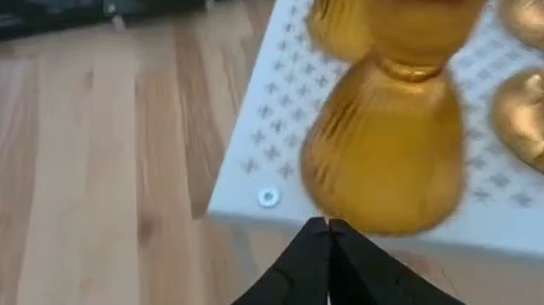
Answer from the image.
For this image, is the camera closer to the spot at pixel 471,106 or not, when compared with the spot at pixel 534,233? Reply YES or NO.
NO
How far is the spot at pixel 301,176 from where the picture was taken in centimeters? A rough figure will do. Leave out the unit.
16
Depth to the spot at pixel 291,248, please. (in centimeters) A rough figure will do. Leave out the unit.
8
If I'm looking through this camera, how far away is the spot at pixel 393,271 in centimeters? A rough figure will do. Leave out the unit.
7
